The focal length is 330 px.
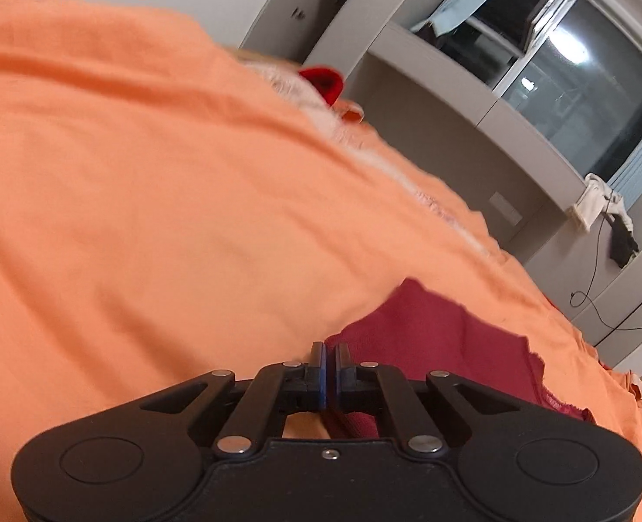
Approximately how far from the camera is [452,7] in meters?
1.311

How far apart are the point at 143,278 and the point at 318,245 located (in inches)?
5.41

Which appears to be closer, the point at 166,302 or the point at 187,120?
the point at 166,302

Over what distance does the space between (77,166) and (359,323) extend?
7.25 inches

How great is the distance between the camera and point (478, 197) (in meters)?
1.824

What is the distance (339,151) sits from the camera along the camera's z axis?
0.351 metres

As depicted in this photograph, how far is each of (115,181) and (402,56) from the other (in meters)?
1.576

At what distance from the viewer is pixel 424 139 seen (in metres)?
1.843

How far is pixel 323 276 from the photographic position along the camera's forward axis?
21.5 cm

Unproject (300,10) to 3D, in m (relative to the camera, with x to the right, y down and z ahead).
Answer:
(-0.131, -1.411, 1.438)

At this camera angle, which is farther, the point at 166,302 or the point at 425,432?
the point at 166,302

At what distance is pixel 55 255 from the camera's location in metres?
0.099

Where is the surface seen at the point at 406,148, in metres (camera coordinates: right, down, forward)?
(0.527, -0.705, 1.915)

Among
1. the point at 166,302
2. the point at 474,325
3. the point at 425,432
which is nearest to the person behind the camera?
the point at 425,432

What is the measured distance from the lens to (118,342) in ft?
0.312

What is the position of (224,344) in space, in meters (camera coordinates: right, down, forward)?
(-0.039, 0.033, 0.125)

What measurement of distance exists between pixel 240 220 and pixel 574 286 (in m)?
1.717

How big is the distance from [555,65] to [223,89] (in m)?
2.380

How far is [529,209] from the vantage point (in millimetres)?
1701

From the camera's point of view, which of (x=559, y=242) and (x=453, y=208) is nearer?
(x=453, y=208)

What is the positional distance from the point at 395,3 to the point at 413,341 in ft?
5.522

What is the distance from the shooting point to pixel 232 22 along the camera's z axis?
1.230 meters

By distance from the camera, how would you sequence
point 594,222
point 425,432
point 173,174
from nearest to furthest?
point 425,432, point 173,174, point 594,222
